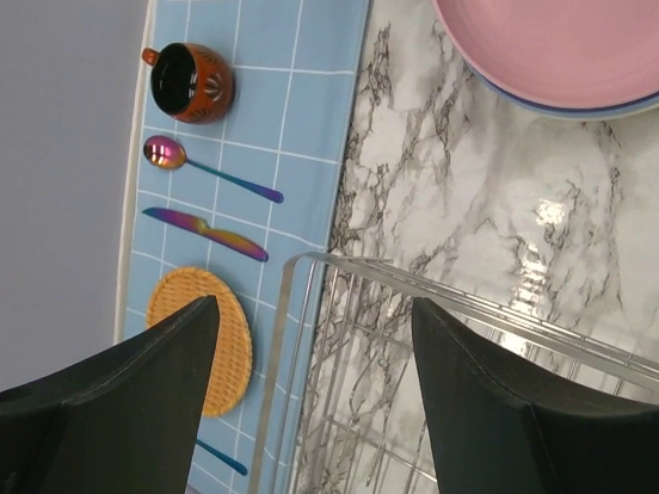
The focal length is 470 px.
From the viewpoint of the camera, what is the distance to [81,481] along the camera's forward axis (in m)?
0.071

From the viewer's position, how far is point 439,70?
392 mm

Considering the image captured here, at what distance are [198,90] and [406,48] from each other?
0.208 meters

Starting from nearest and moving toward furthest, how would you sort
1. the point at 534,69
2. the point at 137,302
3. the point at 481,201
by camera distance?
the point at 534,69, the point at 481,201, the point at 137,302

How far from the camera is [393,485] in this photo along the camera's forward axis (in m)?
0.447

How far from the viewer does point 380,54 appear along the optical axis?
1.377 ft

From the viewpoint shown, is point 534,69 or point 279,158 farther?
point 279,158

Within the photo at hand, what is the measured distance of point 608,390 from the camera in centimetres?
34.2

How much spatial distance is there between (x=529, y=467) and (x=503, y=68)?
0.327 metres

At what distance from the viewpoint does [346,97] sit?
435mm

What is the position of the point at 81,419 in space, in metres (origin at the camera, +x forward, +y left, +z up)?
(0.070, 0.037, -0.026)

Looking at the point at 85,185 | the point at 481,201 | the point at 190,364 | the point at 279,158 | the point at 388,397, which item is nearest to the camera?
the point at 190,364

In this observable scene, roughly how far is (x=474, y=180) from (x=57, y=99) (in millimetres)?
476

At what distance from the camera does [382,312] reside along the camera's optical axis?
1.443 ft

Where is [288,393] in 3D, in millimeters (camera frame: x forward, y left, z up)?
(500, 44, -156)

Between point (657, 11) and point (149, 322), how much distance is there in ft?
1.931

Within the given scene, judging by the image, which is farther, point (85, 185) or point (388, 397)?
point (85, 185)

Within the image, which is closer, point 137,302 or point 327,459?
point 327,459

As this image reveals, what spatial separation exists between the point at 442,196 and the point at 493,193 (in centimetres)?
4.3

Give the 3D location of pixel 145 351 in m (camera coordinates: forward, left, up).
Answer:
(0.099, 0.039, -0.022)

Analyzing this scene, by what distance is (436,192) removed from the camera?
1.319ft

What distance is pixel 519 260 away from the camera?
0.369 metres

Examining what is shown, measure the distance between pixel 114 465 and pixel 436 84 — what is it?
382mm
